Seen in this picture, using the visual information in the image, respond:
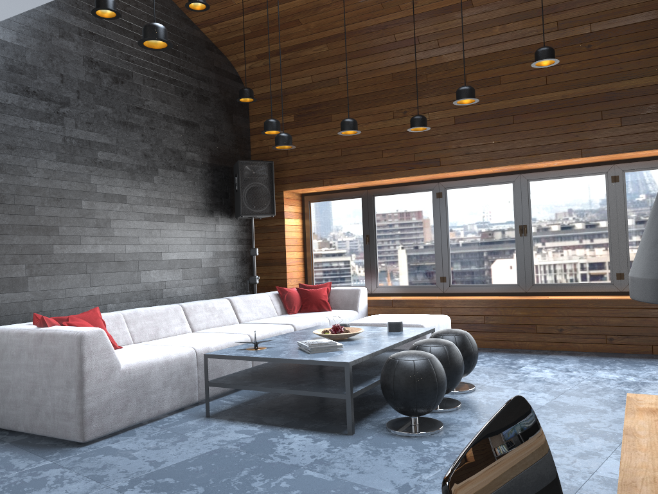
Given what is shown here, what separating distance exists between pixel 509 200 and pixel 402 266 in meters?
1.53

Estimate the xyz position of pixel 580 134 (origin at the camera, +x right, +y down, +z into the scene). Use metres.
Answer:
(2.55, -1.13, 5.76)

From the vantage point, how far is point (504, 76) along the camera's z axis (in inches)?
241

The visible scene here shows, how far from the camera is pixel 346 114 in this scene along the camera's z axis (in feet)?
23.1

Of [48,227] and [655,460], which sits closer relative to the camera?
[655,460]

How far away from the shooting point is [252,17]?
663 cm

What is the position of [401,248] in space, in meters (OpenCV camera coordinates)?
(0.92, 0.04, 7.20)

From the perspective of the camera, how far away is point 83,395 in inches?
132

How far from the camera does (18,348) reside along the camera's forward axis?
363cm

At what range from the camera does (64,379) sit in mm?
3420

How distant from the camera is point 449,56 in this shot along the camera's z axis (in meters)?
6.40

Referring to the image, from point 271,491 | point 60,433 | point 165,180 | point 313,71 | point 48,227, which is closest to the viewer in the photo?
point 271,491

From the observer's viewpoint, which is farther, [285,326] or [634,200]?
[634,200]

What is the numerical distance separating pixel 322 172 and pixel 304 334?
2.98 m

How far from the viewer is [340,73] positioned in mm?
7040

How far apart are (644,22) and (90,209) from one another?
5.61 m

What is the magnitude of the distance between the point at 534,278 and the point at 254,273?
3332mm

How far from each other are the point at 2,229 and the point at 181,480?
301cm

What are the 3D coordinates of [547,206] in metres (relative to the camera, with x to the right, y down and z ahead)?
(2.44, -0.44, 6.36)

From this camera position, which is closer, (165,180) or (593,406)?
(593,406)

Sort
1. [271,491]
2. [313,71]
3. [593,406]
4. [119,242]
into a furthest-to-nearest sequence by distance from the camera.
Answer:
1. [313,71]
2. [119,242]
3. [593,406]
4. [271,491]

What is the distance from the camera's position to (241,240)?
7479mm

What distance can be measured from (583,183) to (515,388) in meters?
2.89
